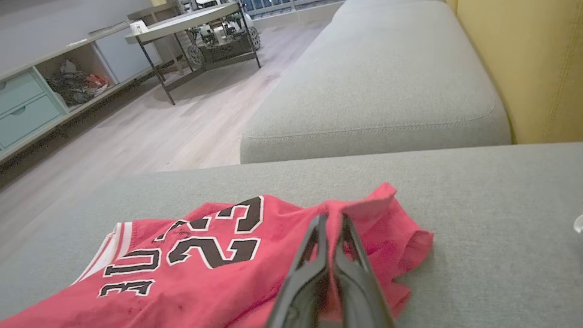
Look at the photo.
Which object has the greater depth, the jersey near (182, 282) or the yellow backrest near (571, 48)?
the yellow backrest
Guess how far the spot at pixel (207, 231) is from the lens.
around 28.4 centimeters
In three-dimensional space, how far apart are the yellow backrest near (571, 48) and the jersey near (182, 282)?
around 51.0 centimeters
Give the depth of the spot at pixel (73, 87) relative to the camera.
around 217.9 centimeters
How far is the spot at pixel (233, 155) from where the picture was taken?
around 126.7 centimeters
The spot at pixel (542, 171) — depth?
around 28.6 centimeters
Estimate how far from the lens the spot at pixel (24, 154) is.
around 214.5 centimeters
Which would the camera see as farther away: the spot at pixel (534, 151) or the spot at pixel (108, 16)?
the spot at pixel (108, 16)
